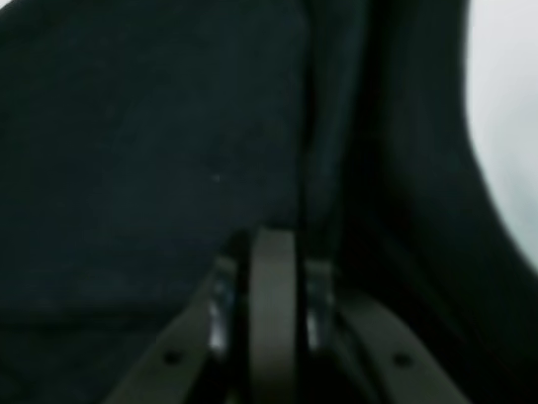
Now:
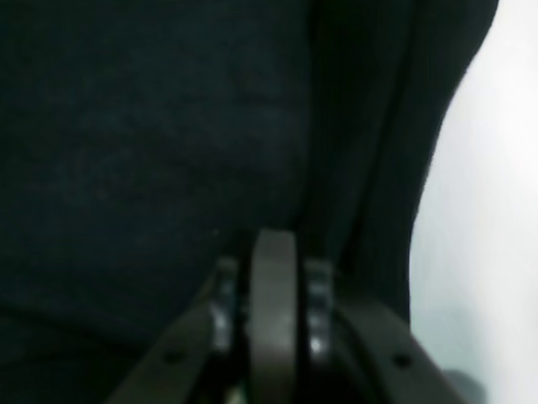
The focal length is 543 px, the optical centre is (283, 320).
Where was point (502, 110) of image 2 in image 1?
out of view
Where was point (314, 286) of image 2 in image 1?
on the gripper
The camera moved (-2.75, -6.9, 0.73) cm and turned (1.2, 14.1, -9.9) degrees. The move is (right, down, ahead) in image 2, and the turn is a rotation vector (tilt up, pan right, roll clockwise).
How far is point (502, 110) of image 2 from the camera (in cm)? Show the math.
Match in image 1: out of view, so can't triangulate
Depth ≈ 16.6 cm
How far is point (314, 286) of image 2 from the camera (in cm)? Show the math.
Match in image 1: it moves with the camera, so can't triangulate
Depth ≈ 9.6 cm
